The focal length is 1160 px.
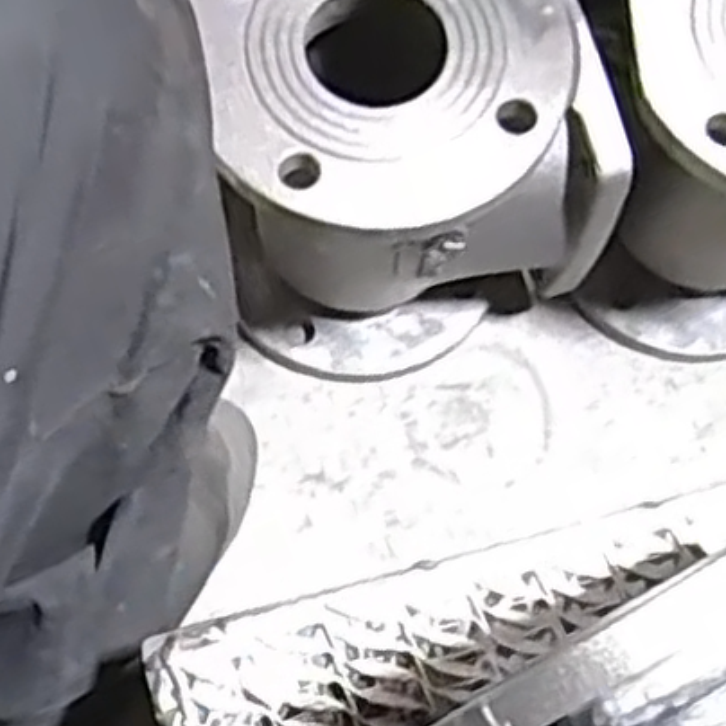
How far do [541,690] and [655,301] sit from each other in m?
0.47

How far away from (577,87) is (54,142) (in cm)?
33.1

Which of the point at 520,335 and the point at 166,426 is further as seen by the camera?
the point at 520,335

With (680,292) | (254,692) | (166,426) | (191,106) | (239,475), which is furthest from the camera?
(680,292)

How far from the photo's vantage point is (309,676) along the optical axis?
45.3 centimetres

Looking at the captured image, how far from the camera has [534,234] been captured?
0.62m

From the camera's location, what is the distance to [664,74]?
567 millimetres

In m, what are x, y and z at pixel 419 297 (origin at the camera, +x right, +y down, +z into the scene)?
(0.033, -0.037, 0.705)

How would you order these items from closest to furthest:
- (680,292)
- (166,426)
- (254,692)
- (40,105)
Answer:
(40,105)
(166,426)
(254,692)
(680,292)

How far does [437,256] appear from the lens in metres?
0.62

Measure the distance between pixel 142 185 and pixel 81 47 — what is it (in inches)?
1.48

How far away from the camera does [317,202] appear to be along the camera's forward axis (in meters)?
0.54

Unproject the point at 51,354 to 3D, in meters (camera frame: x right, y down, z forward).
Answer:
(-0.084, -0.002, 0.314)

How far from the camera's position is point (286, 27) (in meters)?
0.56

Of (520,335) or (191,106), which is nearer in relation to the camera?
(191,106)

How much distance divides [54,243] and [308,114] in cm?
26.0

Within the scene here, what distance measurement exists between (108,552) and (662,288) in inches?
16.79

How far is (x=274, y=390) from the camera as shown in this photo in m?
0.70

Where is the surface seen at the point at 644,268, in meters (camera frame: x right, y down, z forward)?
(0.171, -0.055, 0.734)

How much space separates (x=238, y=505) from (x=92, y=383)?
1.115 ft

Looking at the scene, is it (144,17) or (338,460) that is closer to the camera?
(144,17)

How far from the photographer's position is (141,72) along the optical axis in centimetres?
30.6

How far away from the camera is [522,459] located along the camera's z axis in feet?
2.29
